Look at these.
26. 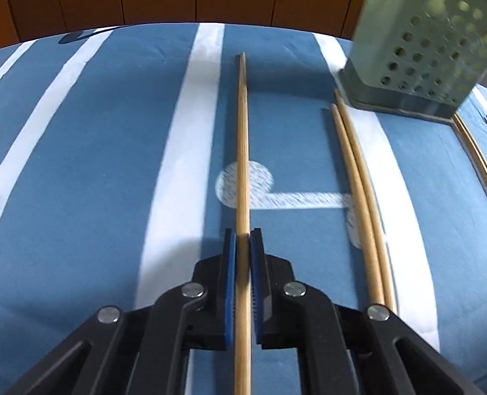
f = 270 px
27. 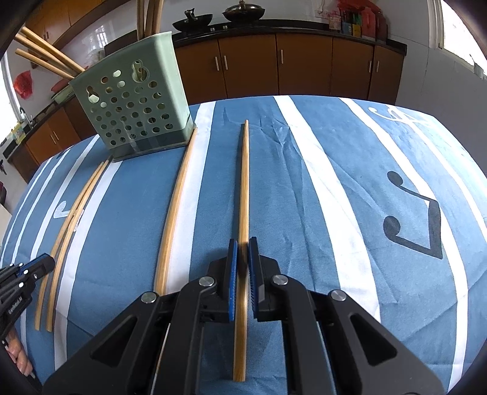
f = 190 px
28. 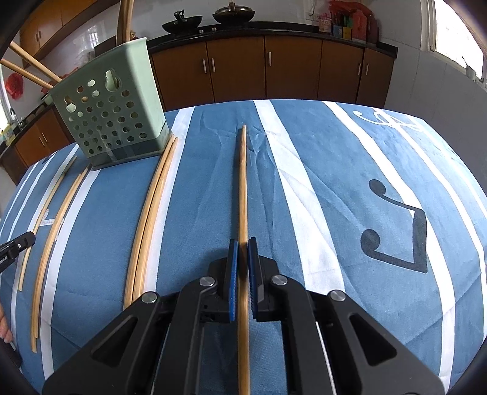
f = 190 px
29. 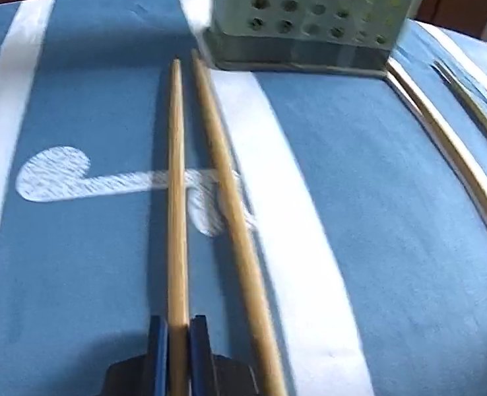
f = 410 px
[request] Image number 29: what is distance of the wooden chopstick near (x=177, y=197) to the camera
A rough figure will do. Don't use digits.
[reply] one hundred sixty millimetres
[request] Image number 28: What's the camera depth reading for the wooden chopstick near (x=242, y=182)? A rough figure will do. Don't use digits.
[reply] one hundred sixty-nine millimetres
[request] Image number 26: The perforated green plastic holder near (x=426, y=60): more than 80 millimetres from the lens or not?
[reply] yep
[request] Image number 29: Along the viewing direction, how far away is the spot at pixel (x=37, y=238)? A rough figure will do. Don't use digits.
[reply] one hundred forty millimetres
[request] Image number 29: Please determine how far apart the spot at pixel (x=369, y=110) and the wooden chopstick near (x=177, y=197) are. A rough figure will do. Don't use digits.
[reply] one hundred forty-two millimetres
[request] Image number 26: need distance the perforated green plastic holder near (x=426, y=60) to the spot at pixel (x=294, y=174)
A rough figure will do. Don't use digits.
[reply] one hundred forty-five millimetres
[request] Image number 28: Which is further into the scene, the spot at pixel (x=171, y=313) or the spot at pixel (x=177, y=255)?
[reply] the spot at pixel (x=177, y=255)
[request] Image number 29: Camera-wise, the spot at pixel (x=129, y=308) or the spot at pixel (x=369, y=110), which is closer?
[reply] the spot at pixel (x=129, y=308)
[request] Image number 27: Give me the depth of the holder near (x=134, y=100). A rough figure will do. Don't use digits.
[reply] one hundred sixty-six millimetres
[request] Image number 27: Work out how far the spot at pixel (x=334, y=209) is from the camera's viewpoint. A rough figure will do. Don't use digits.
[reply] one hundred forty-four millimetres
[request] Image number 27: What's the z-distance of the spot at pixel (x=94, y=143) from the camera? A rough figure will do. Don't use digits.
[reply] two hundred ninety-two millimetres
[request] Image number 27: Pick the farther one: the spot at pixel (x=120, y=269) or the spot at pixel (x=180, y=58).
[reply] the spot at pixel (x=180, y=58)
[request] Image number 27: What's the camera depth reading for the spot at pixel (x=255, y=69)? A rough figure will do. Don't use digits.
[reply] one thousand eighty-five millimetres
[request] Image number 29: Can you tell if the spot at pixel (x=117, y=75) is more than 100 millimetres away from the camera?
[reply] yep
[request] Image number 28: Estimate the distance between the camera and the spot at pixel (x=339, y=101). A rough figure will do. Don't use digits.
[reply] one thousand two hundred seventy millimetres
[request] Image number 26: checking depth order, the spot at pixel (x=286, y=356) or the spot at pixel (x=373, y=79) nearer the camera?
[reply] the spot at pixel (x=286, y=356)
